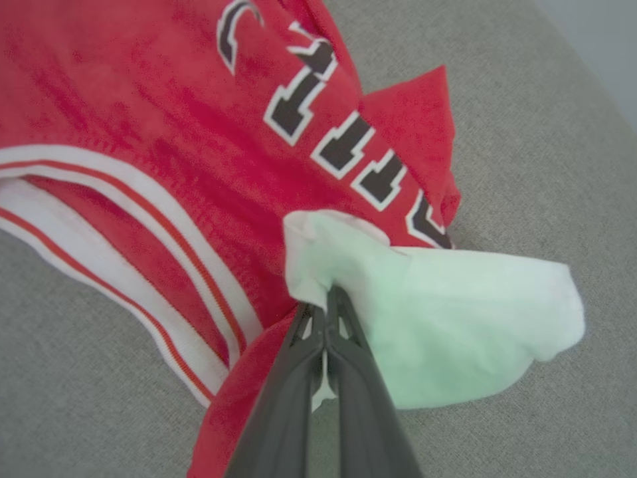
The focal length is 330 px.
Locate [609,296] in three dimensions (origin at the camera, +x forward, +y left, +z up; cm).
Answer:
(20.3, -18.6, -3.7)

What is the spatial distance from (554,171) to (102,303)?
10.61 inches

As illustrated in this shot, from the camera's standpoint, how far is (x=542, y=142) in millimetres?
210

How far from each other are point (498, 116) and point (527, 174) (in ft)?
0.135

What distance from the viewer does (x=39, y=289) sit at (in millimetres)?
144

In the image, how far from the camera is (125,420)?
148mm

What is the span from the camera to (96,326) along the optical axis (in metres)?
0.147

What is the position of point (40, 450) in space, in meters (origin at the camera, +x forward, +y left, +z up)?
(0.143, 0.127, -0.096)

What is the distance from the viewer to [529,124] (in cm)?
21.0

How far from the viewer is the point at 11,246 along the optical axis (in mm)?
143

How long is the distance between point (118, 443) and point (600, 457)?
28.0cm

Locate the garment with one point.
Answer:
(162,133)

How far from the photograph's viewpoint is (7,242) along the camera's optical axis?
0.143 m

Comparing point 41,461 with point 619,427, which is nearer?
point 41,461

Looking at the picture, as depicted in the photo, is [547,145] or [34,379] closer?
[34,379]

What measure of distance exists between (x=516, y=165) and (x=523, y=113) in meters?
0.038

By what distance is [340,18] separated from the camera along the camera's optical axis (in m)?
0.184
